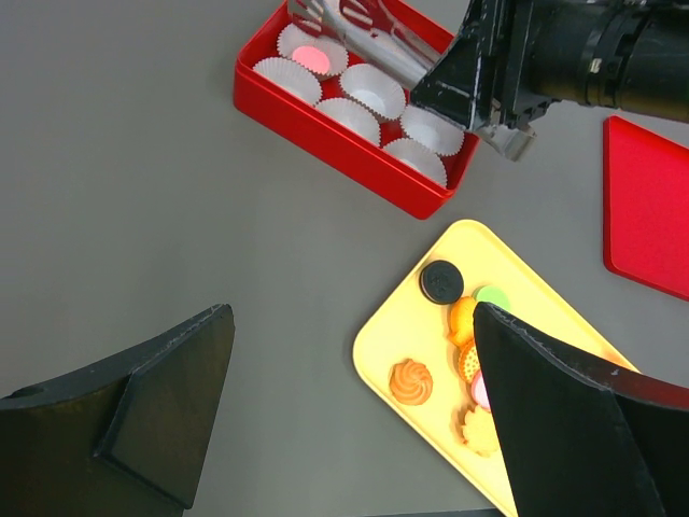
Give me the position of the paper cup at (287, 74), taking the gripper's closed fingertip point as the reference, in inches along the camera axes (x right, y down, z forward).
(-2.6, -8.4, 11.5)
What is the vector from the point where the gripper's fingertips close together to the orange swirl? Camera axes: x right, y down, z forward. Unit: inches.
(2.1, 3.6, 9.2)
